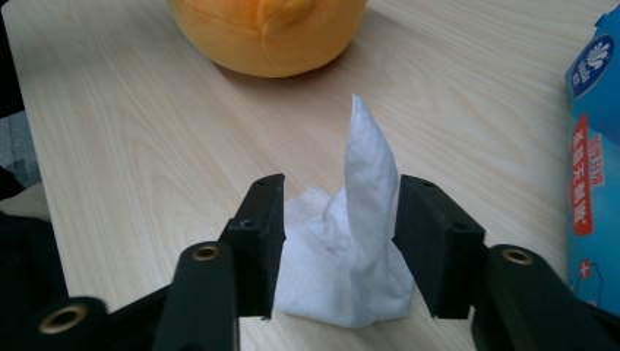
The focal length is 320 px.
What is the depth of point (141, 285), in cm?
16.8
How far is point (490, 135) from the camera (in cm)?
18.4
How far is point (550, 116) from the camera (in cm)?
18.4
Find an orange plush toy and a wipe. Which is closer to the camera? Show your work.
Orange plush toy: pixel (269, 38), depth ~ 18.5 cm
Wipe: pixel (345, 280), depth ~ 14.3 cm
Depths: 14.3 < 18.5
Answer: wipe
